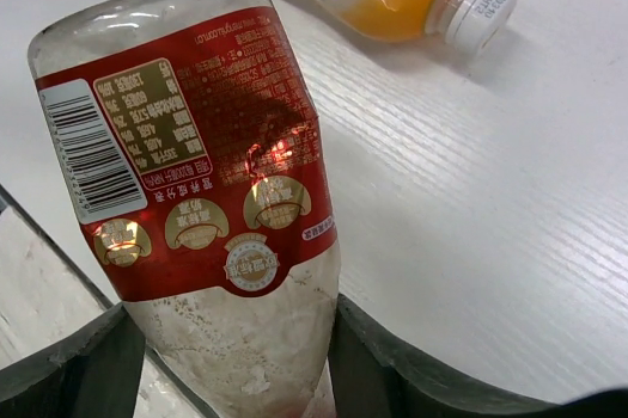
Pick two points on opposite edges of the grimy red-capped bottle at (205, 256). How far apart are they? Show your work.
Real span: about 5.4 cm
Opposite edges: (114, 285), (331, 216)
Apparent span = sqrt((331 - 114)^2 + (285 - 216)^2) = 228 px
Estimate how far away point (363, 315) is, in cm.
12.1
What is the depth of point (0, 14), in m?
0.40
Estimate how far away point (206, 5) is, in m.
0.09
